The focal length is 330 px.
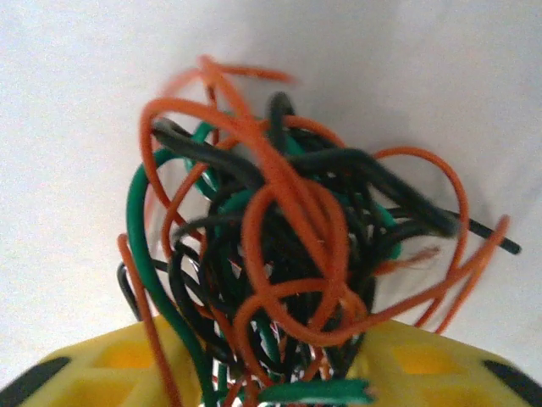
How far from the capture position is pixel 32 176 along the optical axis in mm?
94

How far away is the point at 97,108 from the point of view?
8.2 centimetres

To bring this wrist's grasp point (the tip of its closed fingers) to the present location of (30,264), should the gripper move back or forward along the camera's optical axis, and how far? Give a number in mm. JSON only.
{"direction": "forward", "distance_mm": 18}

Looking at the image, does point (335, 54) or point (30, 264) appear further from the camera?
point (30, 264)

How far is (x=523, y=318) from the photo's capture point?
0.315ft

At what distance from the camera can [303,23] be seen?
0.067m

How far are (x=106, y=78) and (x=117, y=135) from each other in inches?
0.54

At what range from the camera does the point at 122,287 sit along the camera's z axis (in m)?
0.109

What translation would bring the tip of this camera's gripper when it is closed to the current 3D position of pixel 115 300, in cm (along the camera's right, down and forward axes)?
(-5.5, 0.0, 2.1)

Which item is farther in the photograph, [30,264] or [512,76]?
[30,264]

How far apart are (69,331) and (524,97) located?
6.29 inches

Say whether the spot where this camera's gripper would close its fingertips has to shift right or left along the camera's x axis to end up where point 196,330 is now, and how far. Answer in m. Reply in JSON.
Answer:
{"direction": "left", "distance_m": 0.018}

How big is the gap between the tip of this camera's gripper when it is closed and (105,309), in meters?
0.065

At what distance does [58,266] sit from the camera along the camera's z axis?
0.111m

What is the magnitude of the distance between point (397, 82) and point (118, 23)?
0.061 m

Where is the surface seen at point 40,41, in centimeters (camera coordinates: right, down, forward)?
(-5.3, -3.7, 7.6)

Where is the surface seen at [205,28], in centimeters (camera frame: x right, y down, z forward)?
(-1.3, -3.7, 7.0)

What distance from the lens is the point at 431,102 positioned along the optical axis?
0.233 feet

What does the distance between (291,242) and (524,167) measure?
5.8cm

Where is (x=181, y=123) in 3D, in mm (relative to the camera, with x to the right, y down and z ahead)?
(-21, -20, 81)

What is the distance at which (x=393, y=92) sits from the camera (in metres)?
0.071

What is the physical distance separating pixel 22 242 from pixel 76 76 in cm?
6.3

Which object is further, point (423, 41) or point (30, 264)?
point (30, 264)

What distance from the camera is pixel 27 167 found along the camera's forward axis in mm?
93

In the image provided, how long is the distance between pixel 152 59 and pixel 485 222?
89 millimetres
